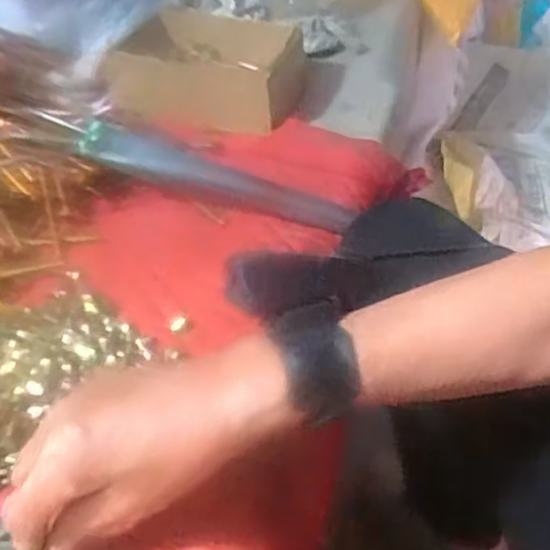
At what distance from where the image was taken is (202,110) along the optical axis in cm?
76.3

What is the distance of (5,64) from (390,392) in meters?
0.607

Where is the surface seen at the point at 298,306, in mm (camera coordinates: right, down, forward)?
(14, 16, 356)

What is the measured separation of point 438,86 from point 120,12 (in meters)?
0.585

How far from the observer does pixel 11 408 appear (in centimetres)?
48.2

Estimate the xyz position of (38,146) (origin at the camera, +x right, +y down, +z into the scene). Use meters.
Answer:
(-0.199, -0.111, 0.653)

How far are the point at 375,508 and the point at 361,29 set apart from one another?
2.025 feet

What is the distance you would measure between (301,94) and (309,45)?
171 millimetres

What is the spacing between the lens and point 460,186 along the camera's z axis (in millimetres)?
1282

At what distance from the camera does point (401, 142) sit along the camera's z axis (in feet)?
4.190

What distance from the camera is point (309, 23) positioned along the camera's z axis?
910 millimetres

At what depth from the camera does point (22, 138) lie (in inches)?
25.63

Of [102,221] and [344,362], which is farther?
[102,221]

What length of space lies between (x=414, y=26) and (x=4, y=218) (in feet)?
2.509

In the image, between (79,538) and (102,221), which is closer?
(79,538)

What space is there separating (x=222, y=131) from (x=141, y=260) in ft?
0.757

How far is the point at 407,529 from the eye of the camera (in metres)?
0.754

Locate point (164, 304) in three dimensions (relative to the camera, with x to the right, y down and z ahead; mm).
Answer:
(-81, 23, 560)

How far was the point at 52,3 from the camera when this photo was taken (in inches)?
35.37

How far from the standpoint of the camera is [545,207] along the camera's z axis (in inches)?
51.28
